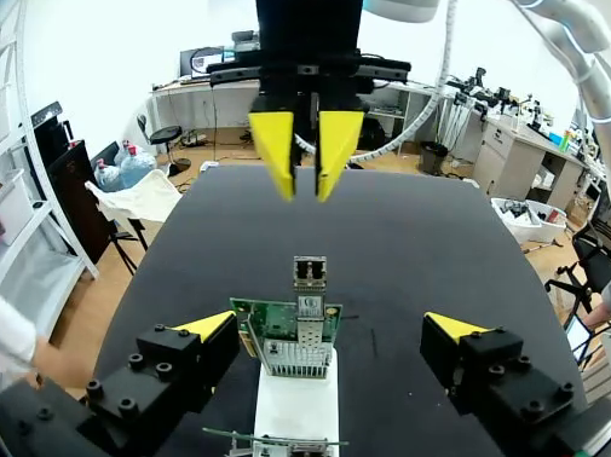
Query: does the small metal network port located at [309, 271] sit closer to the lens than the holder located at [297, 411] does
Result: yep
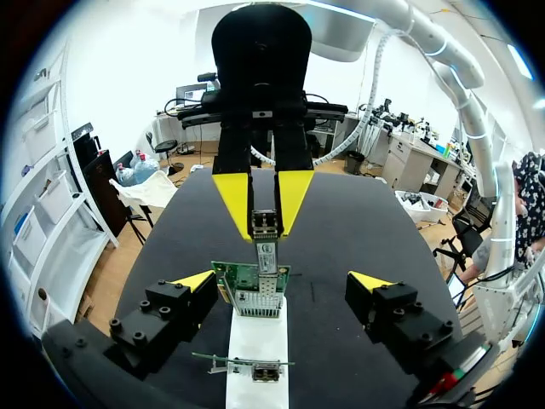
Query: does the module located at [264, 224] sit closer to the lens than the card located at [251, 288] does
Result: yep
